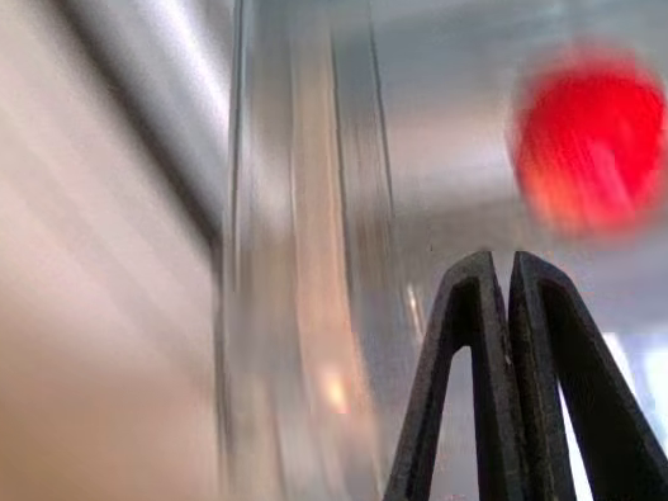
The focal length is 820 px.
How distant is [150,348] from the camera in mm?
682

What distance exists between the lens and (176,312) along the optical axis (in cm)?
65.0

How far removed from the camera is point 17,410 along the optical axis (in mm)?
740

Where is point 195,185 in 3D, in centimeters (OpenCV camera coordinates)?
(-8.1, -3.9, 51.7)

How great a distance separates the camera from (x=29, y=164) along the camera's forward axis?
0.52 meters

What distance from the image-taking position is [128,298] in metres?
0.63

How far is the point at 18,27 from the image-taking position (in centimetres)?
44.1

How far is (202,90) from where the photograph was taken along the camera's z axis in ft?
1.52

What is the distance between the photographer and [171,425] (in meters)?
0.79

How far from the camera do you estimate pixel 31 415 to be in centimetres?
74.6
